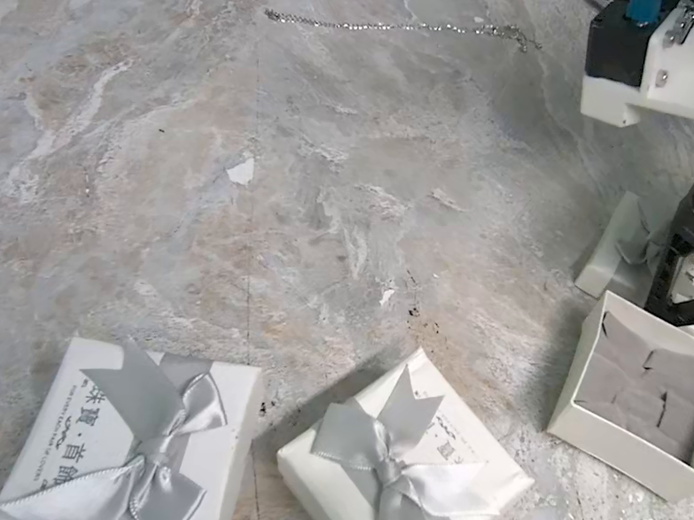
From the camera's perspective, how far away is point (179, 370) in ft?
0.81

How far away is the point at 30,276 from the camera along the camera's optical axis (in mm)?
311

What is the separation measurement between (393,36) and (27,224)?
0.879ft

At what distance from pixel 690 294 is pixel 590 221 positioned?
89mm

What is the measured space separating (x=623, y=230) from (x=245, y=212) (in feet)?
0.72

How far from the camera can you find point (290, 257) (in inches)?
12.95

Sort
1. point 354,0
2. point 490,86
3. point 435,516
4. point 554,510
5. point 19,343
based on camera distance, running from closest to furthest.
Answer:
point 435,516 → point 554,510 → point 19,343 → point 490,86 → point 354,0

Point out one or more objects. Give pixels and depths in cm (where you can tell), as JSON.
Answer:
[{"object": "necklace", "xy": [405, 27]}, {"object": "closed white box", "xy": [128, 464], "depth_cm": 22.2}]

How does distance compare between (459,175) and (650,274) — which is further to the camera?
(459,175)

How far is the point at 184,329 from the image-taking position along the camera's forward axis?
30.1 centimetres

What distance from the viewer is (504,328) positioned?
314mm

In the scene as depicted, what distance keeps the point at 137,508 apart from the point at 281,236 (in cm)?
15.6

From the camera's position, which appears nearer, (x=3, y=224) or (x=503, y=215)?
(x=3, y=224)

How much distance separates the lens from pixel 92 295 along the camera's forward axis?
30.9 centimetres

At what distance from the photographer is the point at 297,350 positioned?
0.30 meters

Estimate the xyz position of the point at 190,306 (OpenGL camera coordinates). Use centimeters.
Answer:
(-7.4, -2.2, -30.9)

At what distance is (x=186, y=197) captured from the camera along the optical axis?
0.35 m

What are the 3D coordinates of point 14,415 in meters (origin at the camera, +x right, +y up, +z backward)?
(-0.135, -0.062, -0.274)
